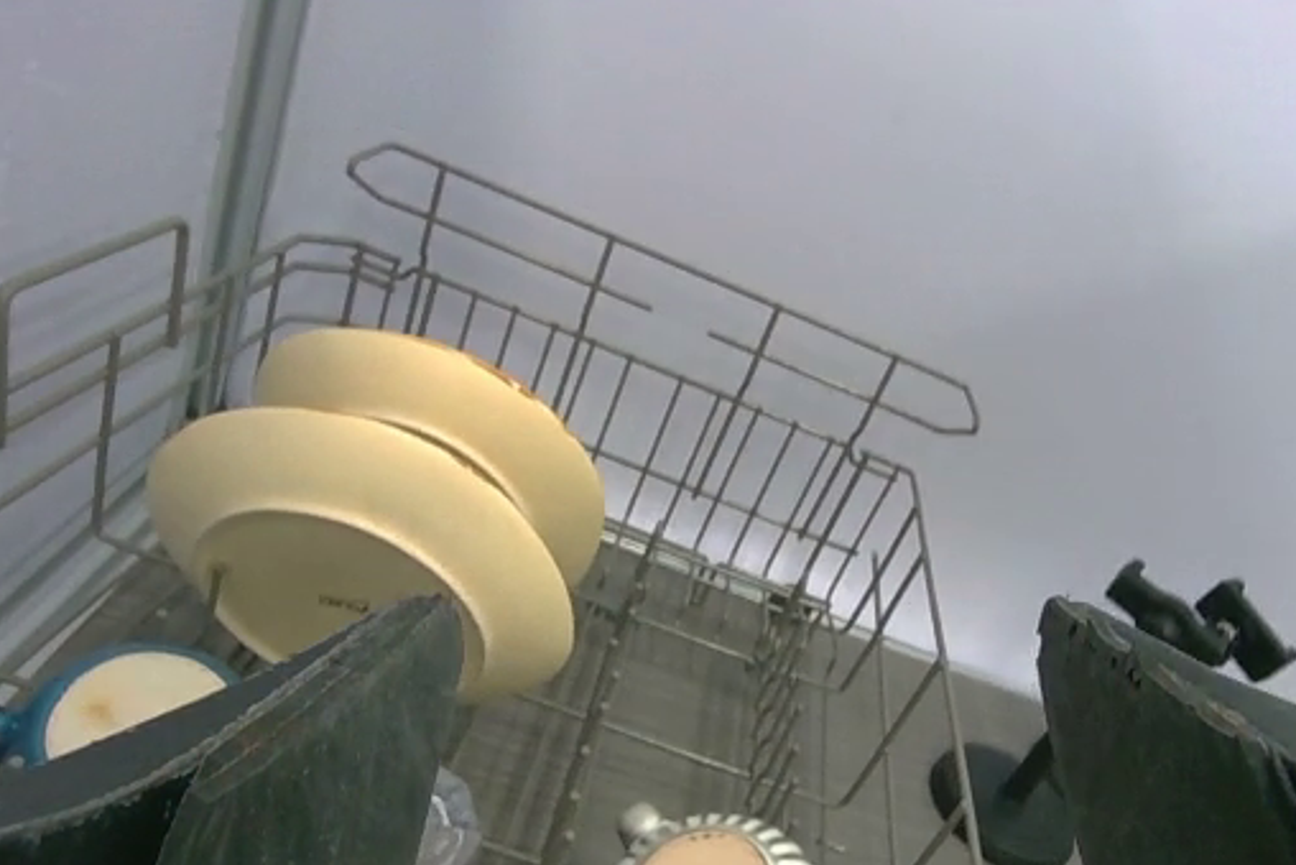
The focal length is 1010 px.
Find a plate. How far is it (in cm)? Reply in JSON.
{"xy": [322, 516], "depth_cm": 40.0}
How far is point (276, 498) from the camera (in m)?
0.40
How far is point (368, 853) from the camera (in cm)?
11.7
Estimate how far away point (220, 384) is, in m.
0.70
